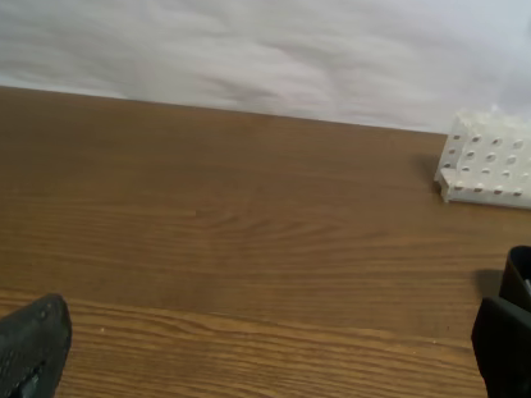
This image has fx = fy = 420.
the white perforated plastic rack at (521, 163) left or right of hand: Right.
the white perforated plastic rack along-axis offset from fingertips: 34 cm.
